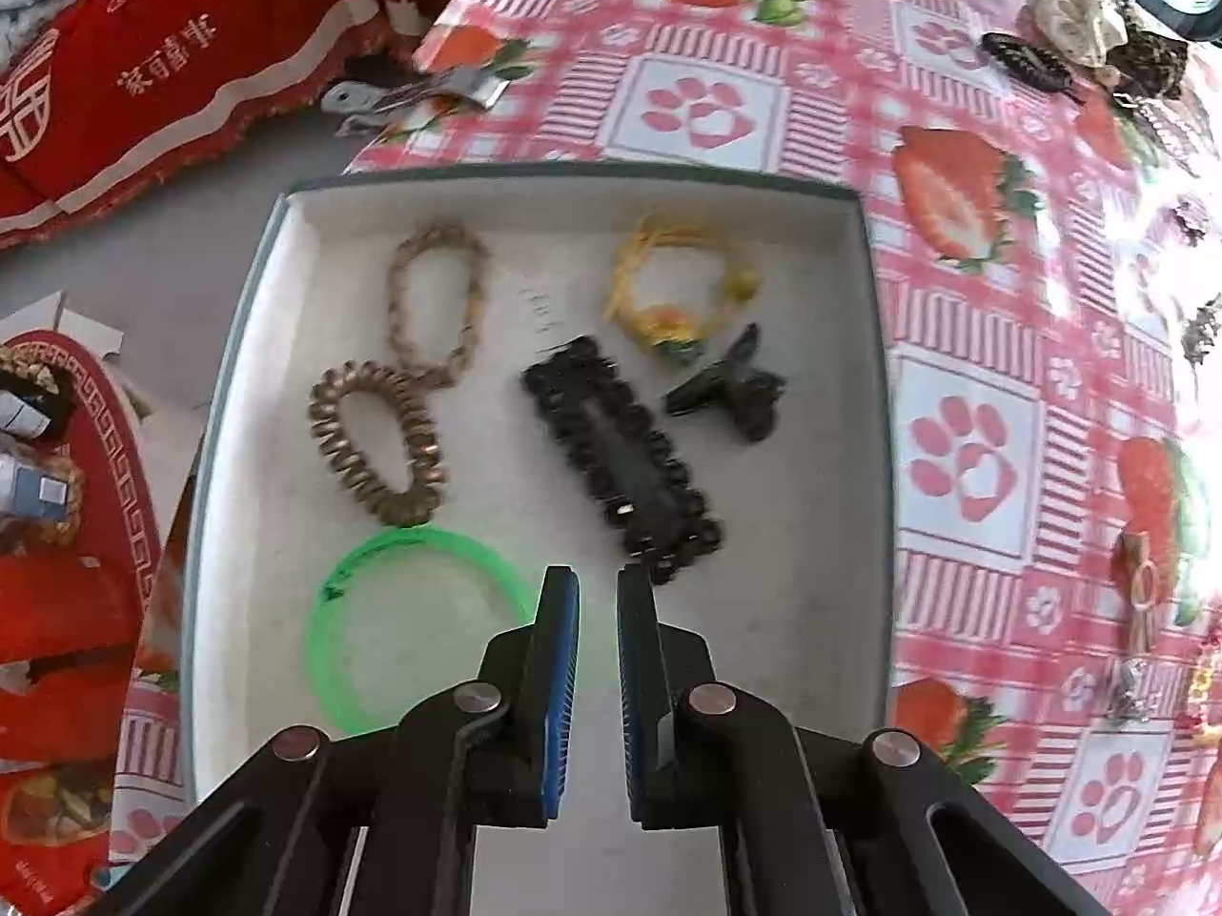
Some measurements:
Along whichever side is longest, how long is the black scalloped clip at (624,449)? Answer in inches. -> 3in
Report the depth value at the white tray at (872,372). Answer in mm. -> 163mm
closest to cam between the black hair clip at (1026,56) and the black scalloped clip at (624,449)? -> the black scalloped clip
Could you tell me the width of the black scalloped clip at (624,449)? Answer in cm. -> 3cm
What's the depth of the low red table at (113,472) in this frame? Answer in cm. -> 41cm
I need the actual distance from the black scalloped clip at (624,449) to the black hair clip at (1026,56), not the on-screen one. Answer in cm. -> 34cm
